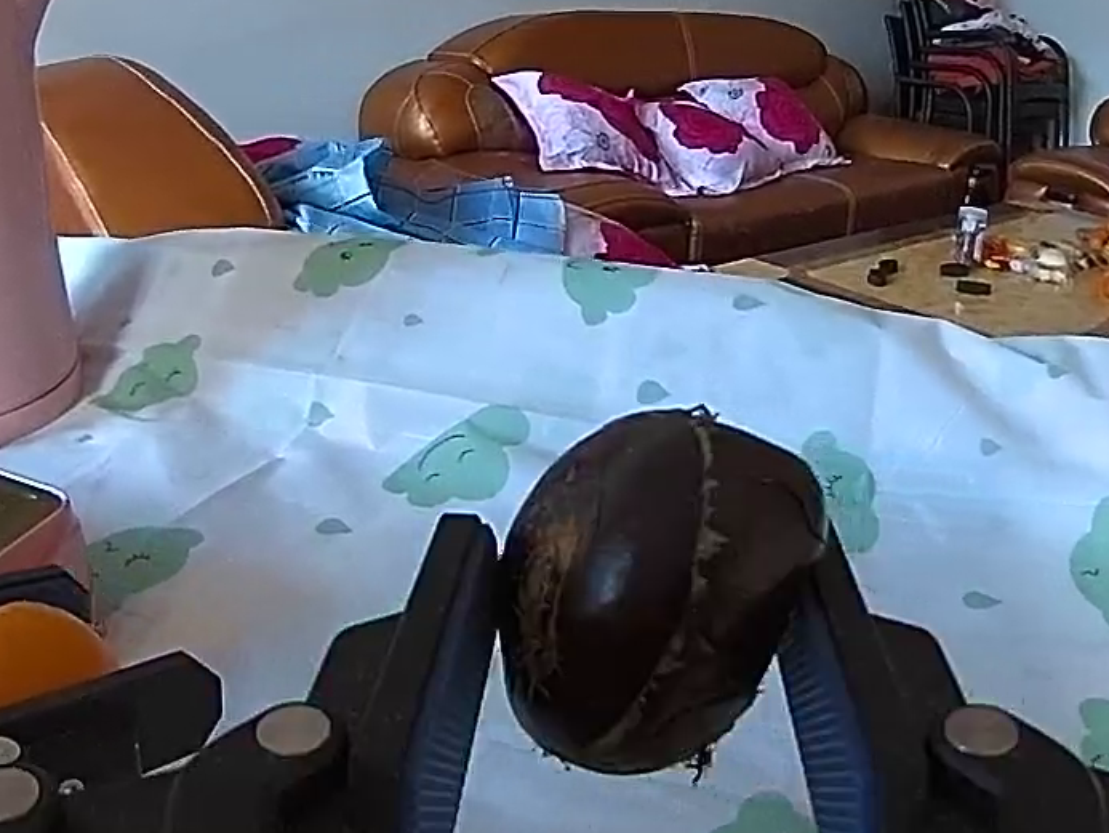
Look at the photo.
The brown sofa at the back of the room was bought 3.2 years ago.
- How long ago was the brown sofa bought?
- 3.2 years ago
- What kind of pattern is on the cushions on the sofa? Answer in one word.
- Floral
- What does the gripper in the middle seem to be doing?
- Holding a dark brown round object
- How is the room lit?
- Soft daylight, fairly bright
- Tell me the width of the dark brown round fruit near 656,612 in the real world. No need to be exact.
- Approx. 3 cm
